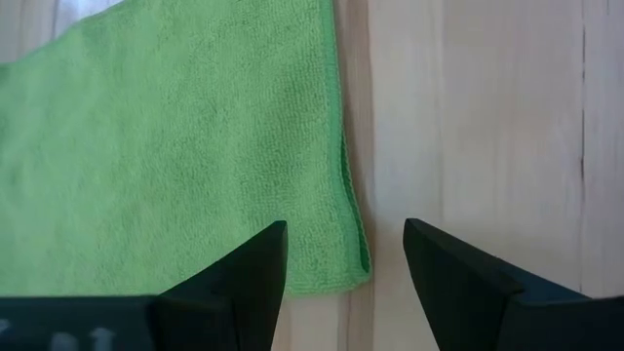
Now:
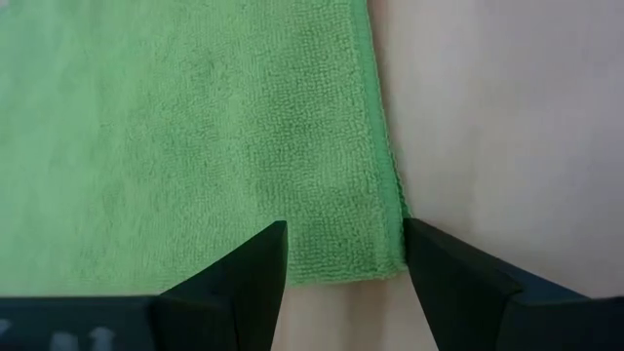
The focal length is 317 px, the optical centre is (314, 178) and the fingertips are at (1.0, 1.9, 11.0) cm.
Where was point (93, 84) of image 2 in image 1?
[115, 121]
